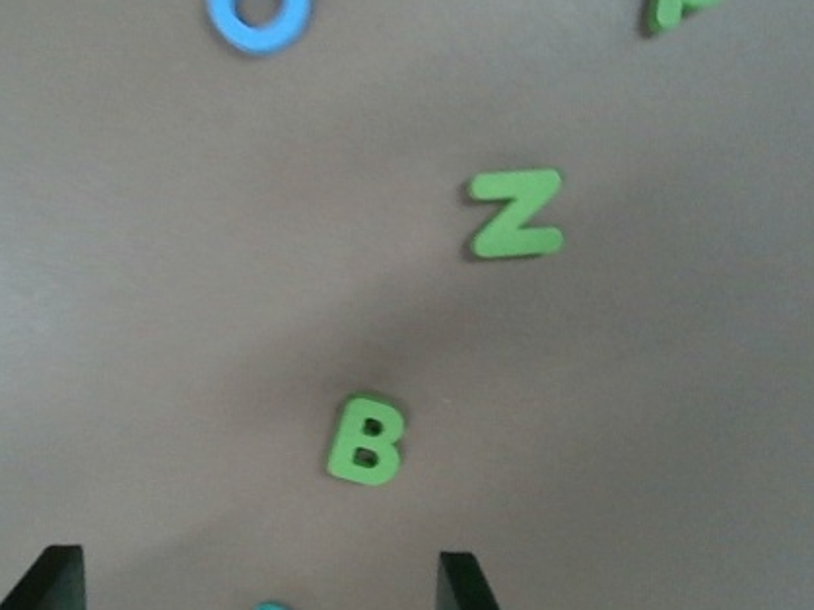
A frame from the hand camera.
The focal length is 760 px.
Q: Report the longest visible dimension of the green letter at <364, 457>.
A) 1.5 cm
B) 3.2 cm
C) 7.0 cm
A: B) 3.2 cm
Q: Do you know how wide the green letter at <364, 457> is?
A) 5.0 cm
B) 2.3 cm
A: B) 2.3 cm
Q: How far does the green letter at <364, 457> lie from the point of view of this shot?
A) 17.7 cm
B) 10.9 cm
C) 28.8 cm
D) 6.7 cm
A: C) 28.8 cm
